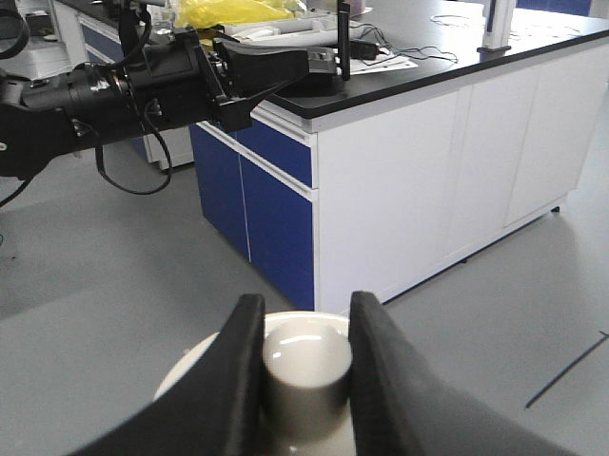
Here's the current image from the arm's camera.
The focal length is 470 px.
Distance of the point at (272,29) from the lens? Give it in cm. 153.2 centimetres
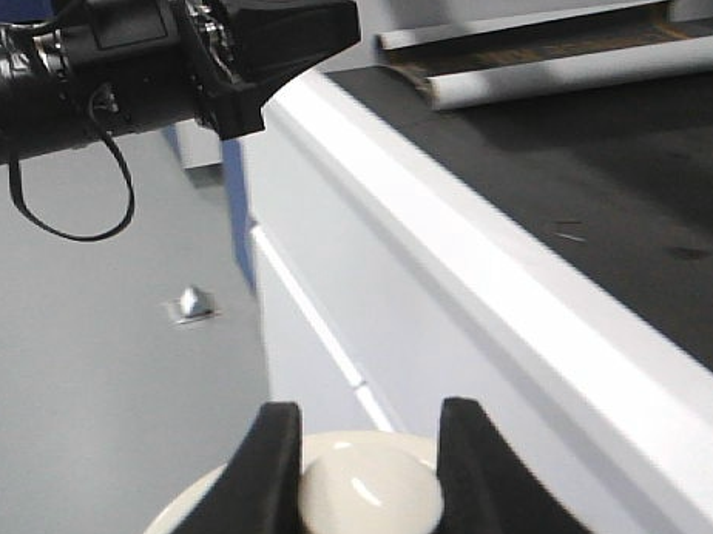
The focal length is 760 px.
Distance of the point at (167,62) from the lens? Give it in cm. 33.9 centimetres
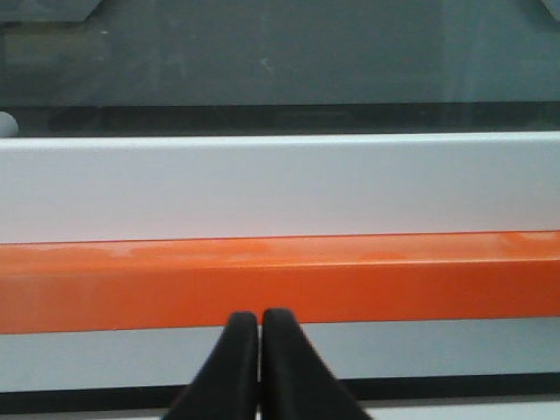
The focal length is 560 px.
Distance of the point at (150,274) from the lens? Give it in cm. 18.2 centimetres
